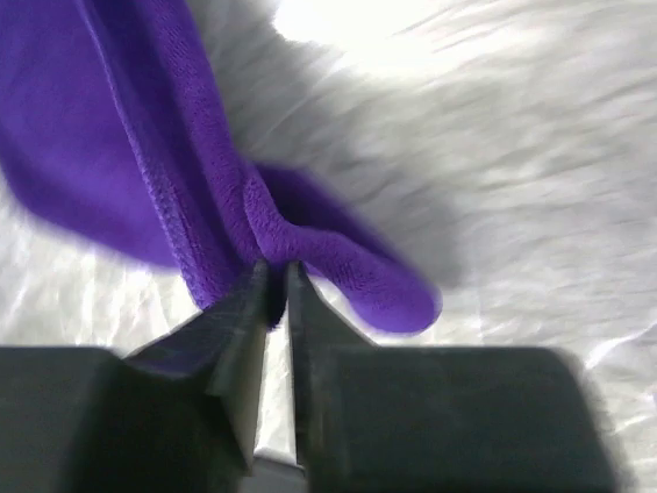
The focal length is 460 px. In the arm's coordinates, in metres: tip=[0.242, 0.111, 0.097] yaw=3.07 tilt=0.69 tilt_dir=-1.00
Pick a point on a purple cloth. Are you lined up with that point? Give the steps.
Purple cloth: at (69, 38)
Going straight down, the gripper lands at: (331, 225)
Offset right in the picture ~ -0.178 m
Offset up in the picture ~ 0.075 m
Picture right, in the arm's axes = (cos(yaw), sin(yaw)) = (cos(3.07), sin(3.07)) = (-0.997, 0.072)
Picture up, in the arm's axes = (-sin(yaw), cos(yaw)) = (-0.072, -0.997)
Move = offset right * picture right + offset up * picture up = -0.178 * (-0.997, 0.072) + 0.075 * (-0.072, -0.997) = (0.172, -0.088) m
New position = tip + move = (0.242, 0.111) + (0.172, -0.088) = (0.414, 0.023) m
Distance to move = sqrt(0.172**2 + (-0.088)**2) = 0.193 m
Lined up (within 0.02 m)? 0.193 >= 0.02, so no
